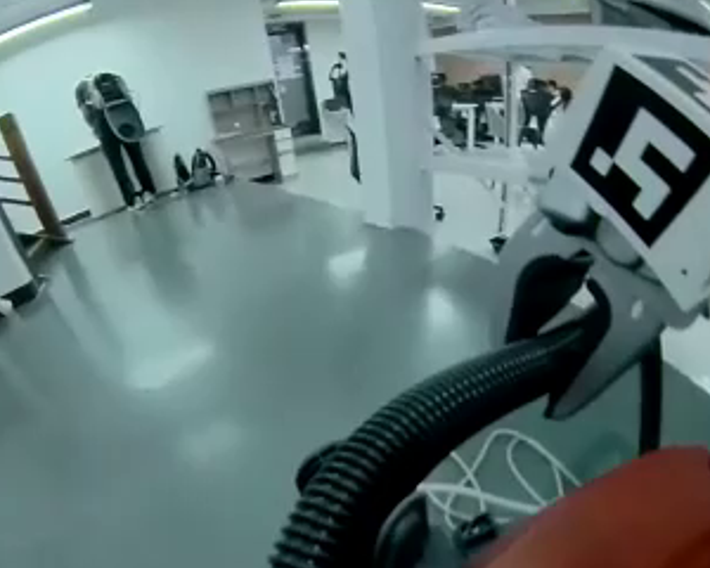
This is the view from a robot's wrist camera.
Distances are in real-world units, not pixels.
Question: How far is pixel (176, 360) away from pixel (507, 304)? A rough figure will do. Reply in plain English.
Answer: Around 95 centimetres.

Question: Checking: how far is pixel (195, 315) from my camera right now? A rough figure will do. Reply in plain English.
Answer: Depth: 117 centimetres.

Question: Can you see whether pixel (60, 249) or pixel (372, 311) is farther from the camera? Reply in plain English.
Answer: That's pixel (60, 249).

Question: Let me check the distance from pixel (263, 446) to pixel (372, 311). A rough figure will do. Reply in plain English.
Answer: They're about 54 centimetres apart.

Question: Depth to pixel (76, 244), please. A rough figure will do. Reply in plain English.
Answer: Roughly 268 centimetres.

